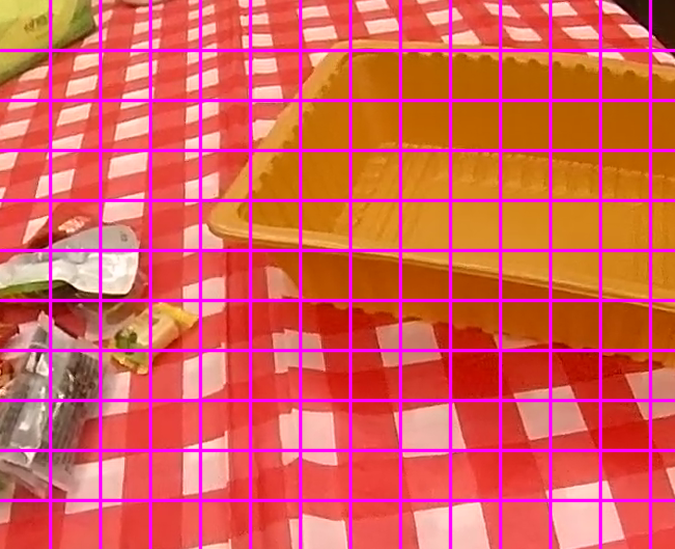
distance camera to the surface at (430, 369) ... 36.5 cm
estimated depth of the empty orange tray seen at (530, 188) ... 46.4 cm
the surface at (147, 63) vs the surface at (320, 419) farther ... The surface at (147, 63)
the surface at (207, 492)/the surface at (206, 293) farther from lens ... The surface at (206, 293)
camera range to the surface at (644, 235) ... 42.2 cm
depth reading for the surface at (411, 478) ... 31.8 cm
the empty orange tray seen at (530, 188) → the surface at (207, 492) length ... 26.8 cm
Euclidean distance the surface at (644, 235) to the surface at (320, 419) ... 22.0 cm
